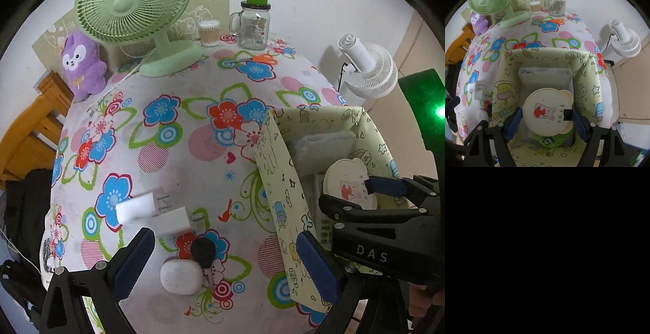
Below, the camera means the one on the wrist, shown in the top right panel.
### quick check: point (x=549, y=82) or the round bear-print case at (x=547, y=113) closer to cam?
round bear-print case at (x=547, y=113)

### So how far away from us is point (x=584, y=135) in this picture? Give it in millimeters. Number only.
62

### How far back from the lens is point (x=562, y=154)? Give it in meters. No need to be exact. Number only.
0.11

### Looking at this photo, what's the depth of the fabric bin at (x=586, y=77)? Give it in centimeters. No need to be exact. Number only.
12

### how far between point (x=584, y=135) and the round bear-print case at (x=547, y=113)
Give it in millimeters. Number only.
62

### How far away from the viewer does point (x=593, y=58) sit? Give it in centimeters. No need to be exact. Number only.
10

